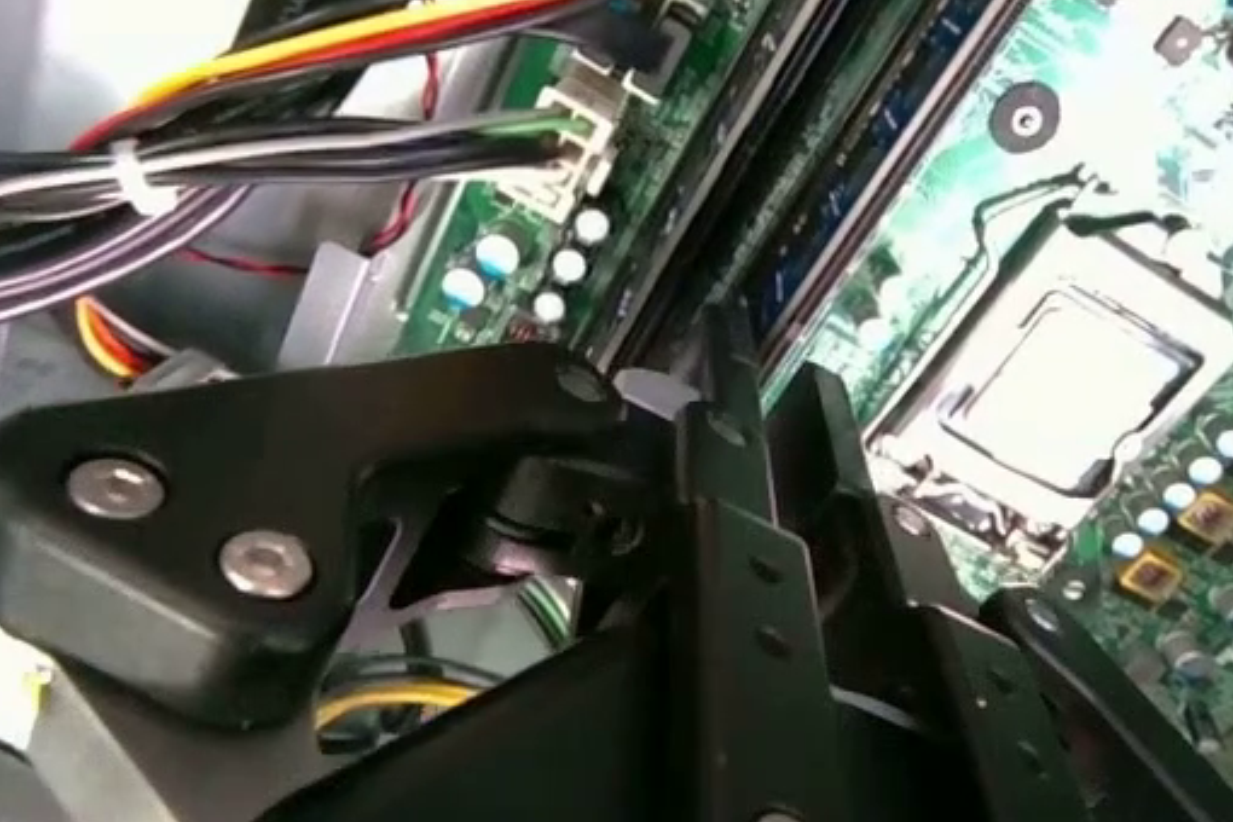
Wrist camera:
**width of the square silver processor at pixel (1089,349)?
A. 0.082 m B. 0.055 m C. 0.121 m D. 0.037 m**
B

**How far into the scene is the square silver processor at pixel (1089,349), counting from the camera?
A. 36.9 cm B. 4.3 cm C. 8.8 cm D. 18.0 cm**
D

